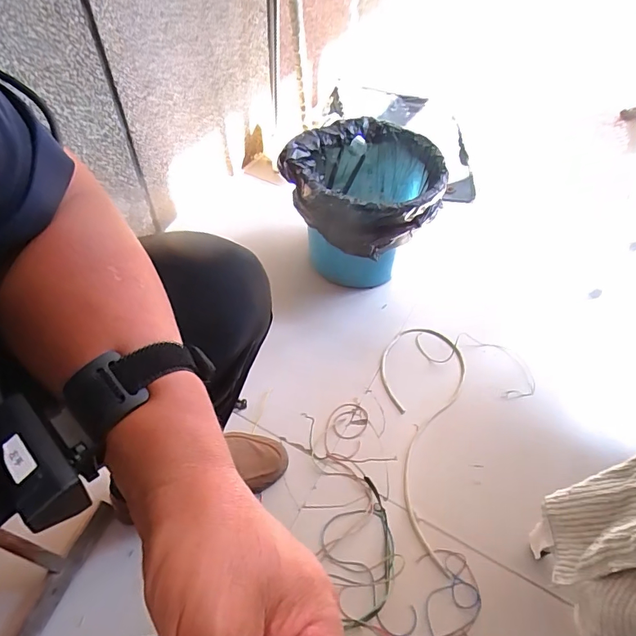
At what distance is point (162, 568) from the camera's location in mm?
188

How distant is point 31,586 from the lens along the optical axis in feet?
1.939

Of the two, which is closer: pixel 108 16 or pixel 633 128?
pixel 108 16

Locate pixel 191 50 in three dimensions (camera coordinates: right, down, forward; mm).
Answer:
(-264, -556, 915)

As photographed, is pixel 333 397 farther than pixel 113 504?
Yes

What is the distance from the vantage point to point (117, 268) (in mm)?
264

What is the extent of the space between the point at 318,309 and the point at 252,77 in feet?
2.184

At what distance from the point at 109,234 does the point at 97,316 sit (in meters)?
0.056

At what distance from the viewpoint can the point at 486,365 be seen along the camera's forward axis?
0.827 meters

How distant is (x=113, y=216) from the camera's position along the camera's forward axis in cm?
28.6

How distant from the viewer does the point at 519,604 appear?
0.598 meters

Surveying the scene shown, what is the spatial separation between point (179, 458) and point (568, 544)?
16.32 inches

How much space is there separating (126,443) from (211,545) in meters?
0.070

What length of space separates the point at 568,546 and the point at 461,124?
1105 millimetres

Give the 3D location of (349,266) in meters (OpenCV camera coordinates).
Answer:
(0.061, -0.101, 0.862)

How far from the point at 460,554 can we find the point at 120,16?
1019 mm

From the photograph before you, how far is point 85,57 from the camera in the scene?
72.2 cm

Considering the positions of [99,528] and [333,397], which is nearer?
[99,528]

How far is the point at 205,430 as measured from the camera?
0.231m

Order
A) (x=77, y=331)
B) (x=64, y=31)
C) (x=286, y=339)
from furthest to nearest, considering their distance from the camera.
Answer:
(x=286, y=339) → (x=64, y=31) → (x=77, y=331)

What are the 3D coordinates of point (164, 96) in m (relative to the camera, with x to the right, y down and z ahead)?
(-0.312, -0.451, 0.894)

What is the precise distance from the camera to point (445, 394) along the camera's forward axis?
79.6 centimetres

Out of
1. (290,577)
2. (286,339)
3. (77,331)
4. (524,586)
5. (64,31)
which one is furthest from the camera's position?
(286,339)
